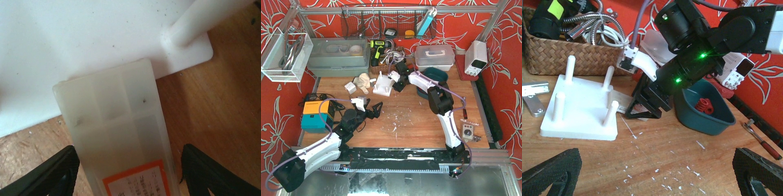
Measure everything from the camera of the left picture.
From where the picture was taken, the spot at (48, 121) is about 0.10 m away.
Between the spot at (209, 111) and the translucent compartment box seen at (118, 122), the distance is 0.07 m.
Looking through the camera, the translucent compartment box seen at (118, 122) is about 0.08 m away.
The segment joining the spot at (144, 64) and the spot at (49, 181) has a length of 0.06 m.
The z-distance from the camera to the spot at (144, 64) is 0.08 m.
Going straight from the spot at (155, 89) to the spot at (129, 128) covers 0.02 m.
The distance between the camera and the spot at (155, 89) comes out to 0.08 m.
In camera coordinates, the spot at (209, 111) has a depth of 0.12 m.
